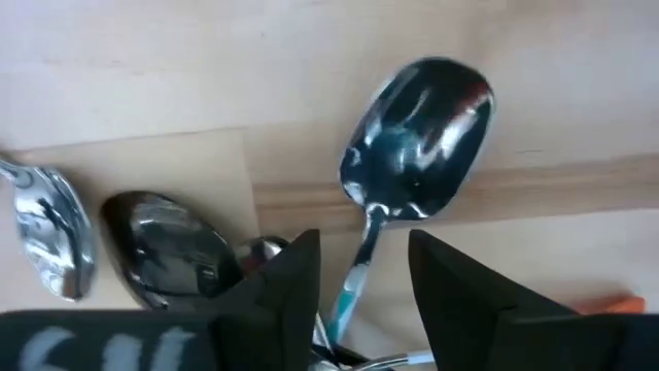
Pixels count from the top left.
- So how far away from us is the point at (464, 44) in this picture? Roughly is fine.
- about 108 mm
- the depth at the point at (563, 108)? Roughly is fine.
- about 112 mm
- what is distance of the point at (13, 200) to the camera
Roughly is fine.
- about 132 mm
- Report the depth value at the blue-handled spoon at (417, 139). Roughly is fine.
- about 97 mm
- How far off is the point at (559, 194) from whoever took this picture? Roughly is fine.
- about 121 mm
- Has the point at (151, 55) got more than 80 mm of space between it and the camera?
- yes
